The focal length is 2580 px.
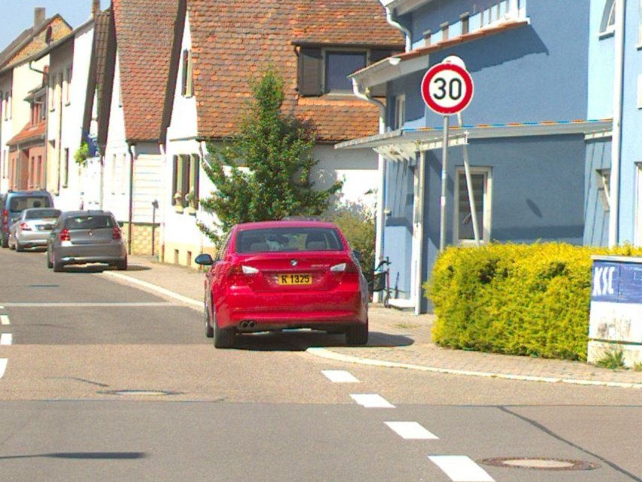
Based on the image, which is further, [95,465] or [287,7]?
[287,7]

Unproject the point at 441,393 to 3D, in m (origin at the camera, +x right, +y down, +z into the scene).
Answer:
(1.07, 1.34, 22.81)

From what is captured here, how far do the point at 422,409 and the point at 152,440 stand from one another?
12.4 feet

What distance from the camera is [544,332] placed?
27.3 metres

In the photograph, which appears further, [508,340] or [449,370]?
[508,340]

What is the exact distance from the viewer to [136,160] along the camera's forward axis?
79473 millimetres

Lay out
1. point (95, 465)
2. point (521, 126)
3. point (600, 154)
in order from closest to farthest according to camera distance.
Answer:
point (95, 465)
point (521, 126)
point (600, 154)

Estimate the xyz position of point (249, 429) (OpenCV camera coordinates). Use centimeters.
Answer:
(-52, 135, 1872)

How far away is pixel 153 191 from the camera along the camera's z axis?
74.8m

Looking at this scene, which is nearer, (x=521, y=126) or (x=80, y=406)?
(x=80, y=406)

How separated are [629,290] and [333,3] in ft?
123

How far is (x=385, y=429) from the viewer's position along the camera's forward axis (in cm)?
1894

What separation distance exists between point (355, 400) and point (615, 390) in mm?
2943

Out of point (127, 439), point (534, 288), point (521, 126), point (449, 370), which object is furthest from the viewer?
point (521, 126)

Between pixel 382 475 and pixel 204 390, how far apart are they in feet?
24.0

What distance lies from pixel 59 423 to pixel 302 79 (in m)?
41.3

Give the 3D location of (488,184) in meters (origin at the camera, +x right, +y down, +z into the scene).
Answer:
(2.68, -0.89, 41.27)

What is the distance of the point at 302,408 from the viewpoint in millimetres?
20731

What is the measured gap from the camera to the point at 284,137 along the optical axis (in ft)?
197

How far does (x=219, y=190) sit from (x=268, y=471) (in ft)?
156

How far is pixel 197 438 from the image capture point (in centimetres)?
1785

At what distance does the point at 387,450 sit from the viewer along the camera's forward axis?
17.3 meters

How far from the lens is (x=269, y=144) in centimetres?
6020
